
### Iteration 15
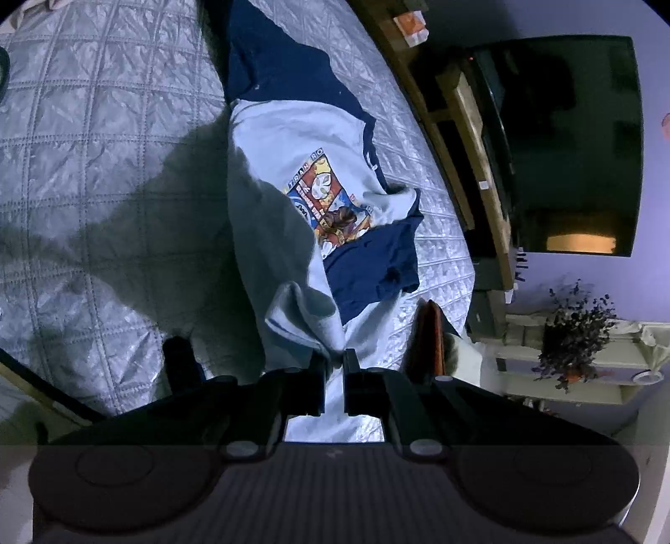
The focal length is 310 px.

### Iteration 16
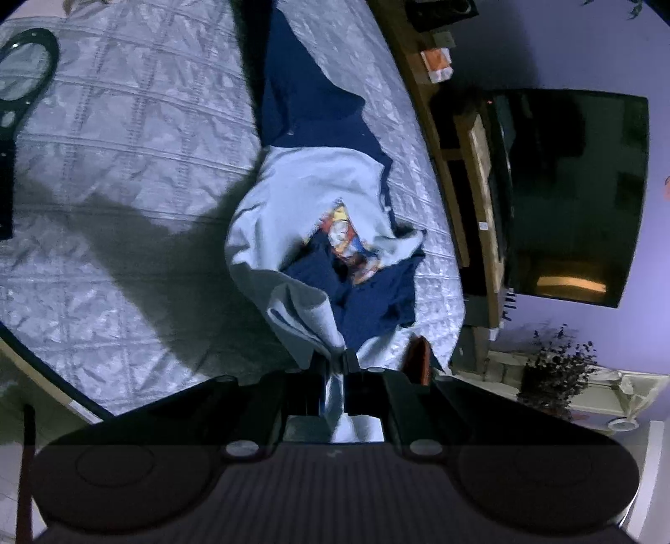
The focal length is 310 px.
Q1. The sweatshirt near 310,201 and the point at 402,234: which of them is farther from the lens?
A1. The point at 402,234

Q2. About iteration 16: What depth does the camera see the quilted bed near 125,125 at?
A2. 179 millimeters

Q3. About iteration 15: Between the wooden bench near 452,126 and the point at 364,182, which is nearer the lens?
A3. The point at 364,182

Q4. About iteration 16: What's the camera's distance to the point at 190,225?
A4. 241 millimeters

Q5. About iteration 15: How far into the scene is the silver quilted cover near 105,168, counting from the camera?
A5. 179 millimeters

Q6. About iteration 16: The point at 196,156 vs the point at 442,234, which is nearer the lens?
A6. The point at 196,156

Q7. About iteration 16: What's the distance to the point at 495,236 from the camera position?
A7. 1188 millimeters

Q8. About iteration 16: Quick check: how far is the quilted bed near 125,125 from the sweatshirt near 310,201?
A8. 211 millimeters

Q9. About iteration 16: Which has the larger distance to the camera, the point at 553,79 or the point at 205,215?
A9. The point at 553,79

